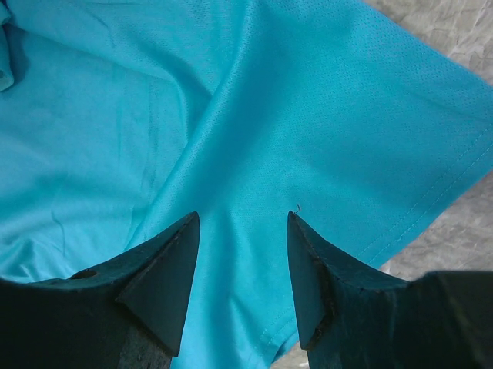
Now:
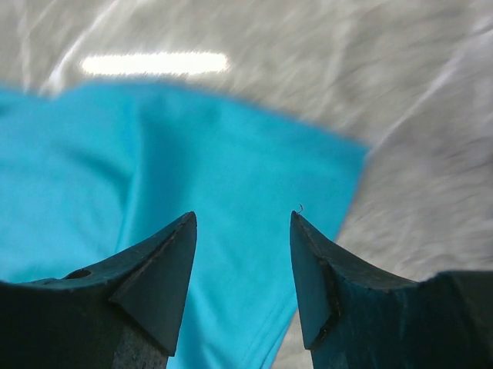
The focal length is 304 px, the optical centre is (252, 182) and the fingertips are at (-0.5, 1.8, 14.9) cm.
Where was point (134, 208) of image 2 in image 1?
[204, 134]
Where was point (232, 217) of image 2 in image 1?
[312, 167]
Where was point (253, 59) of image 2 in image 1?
out of view
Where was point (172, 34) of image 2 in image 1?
out of view
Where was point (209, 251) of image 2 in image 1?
[271, 202]
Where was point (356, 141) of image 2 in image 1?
out of view
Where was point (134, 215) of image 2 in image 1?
[200, 147]
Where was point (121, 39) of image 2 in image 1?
out of view
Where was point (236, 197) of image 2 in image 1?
[326, 143]
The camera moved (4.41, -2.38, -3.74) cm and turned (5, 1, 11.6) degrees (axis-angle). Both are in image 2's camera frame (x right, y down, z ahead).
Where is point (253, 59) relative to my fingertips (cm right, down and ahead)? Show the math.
In image 1: out of view, so can't triangulate
Depth by eye ≈ 19.6 cm
Right of the camera = (x - centre x) × depth / focal length = (253 - 252) × 19.6 / 304 = 0.1 cm
Down from the camera = (y - centre y) × depth / focal length = (59 - 182) × 19.6 / 304 = -7.9 cm
Offset = (right, down, depth) - fingertips = (0.1, -7.9, 19.6) - (-0.5, 1.8, 14.9) = (0.6, -9.7, 4.7) cm
Between the fingers? no
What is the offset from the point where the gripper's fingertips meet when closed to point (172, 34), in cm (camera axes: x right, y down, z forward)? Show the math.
In image 1: out of view, so can't triangulate
Depth by eye ≈ 20.0 cm
Right of the camera ≈ -5.3 cm
Down from the camera ≈ -9.9 cm
Offset = (right, down, depth) - fingertips = (-5.3, -9.9, 20.0) - (-0.5, 1.8, 14.9) = (-4.8, -11.7, 5.1) cm
Between the fingers? no
